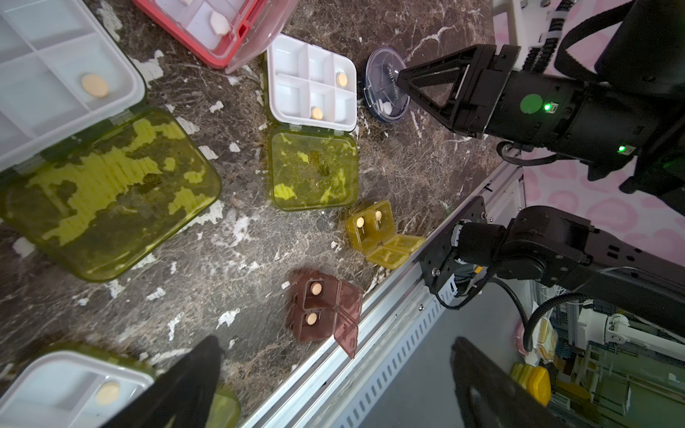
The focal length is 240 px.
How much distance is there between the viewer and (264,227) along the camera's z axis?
0.705ft

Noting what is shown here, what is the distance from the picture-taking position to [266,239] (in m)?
0.22

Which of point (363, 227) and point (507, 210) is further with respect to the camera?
point (507, 210)

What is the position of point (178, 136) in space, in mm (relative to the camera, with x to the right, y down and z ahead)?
(-112, -52, 173)

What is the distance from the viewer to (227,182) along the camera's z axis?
0.20 m

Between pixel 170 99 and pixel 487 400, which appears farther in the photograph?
pixel 170 99

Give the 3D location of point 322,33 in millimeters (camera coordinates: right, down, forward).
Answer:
(-11, -167, 237)

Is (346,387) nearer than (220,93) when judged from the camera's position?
No

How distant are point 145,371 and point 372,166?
0.27m

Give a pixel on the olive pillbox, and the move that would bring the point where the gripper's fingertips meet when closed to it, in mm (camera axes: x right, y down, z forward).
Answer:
(371, 226), offset (41, -37, 174)

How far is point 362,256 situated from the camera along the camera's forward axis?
0.945ft

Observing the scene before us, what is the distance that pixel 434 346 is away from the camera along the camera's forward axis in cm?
38.9

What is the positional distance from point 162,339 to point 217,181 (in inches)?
4.56

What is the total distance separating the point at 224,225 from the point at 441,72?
0.25m

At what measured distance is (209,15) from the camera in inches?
6.84

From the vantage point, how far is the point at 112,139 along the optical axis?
15.2 centimetres

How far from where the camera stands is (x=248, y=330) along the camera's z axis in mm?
213

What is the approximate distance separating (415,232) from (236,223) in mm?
250

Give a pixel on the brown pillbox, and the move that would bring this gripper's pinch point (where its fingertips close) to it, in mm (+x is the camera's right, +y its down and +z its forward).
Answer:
(314, 307), offset (-19, 34, 134)
